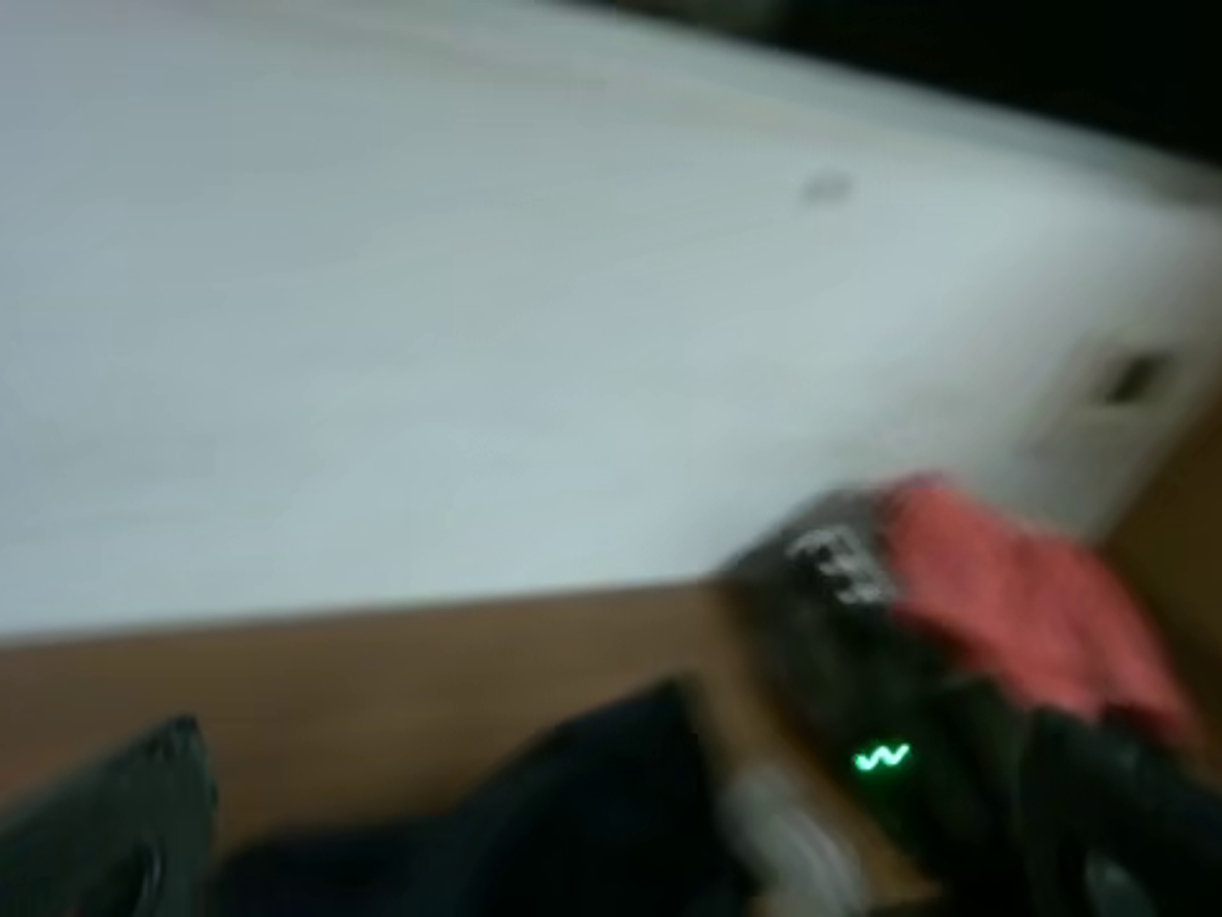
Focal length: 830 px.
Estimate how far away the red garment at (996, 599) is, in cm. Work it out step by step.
Actual span ≈ 21.6 cm
Endpoints: (887, 549), (1174, 681)
Span in pixels = √((1174 - 887)² + (681 - 549)²) = 316 px
Distance from the camera = focal length × actual span / span in pixels = 830 × 21.6 / 316 = 56.7 cm
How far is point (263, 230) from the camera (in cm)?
40.5
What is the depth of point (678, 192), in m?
0.480
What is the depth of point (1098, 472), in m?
0.868
